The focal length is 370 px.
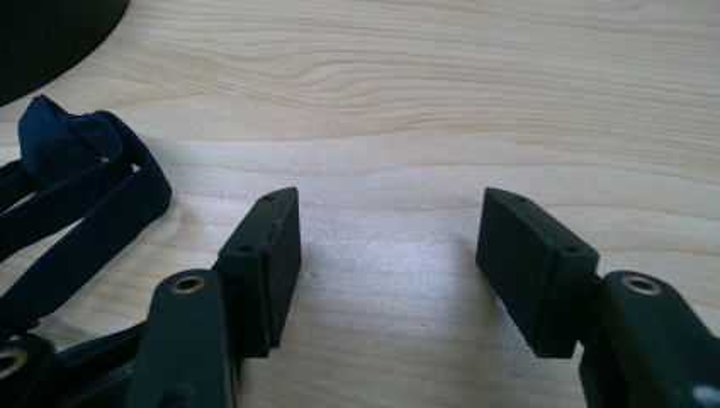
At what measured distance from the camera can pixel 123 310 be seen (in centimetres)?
10.2

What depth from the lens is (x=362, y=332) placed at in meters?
0.100

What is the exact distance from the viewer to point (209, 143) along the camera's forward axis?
13.0 cm

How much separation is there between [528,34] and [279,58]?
10.8 centimetres

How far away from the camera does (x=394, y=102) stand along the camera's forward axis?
5.48 inches

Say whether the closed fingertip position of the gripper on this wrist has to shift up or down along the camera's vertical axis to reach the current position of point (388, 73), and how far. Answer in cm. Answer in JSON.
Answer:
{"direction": "up", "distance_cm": 5.8}

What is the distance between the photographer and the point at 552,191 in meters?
0.122

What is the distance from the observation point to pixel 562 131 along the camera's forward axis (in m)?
0.134

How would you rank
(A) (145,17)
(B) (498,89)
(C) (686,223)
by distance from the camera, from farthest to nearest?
(A) (145,17), (B) (498,89), (C) (686,223)

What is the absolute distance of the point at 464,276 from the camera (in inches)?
4.26

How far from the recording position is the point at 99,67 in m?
0.149

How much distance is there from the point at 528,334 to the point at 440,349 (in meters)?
0.030

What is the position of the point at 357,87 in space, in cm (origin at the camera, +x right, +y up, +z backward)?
(-0.1, 4.5, -14.3)

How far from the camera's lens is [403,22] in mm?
162

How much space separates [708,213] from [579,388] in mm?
76

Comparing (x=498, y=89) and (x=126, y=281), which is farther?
(x=498, y=89)

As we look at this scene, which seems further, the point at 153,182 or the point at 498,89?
the point at 498,89

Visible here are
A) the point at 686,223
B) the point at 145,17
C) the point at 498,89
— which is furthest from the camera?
the point at 145,17

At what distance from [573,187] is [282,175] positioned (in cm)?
9.7

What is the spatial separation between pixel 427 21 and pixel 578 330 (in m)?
0.141

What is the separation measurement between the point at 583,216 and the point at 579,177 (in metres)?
0.015

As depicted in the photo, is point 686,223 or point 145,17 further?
point 145,17

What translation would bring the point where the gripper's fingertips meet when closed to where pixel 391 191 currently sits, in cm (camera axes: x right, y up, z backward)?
(0.2, 1.1, -0.9)

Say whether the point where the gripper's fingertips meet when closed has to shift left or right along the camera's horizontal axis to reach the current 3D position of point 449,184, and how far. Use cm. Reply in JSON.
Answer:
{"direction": "right", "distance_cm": 2.1}

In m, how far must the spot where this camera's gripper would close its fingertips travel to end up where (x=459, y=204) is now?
0.025

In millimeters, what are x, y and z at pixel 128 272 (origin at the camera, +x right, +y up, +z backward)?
(-68, -20, -107)

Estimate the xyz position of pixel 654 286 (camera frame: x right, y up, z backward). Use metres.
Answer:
(0.050, -0.014, -0.062)
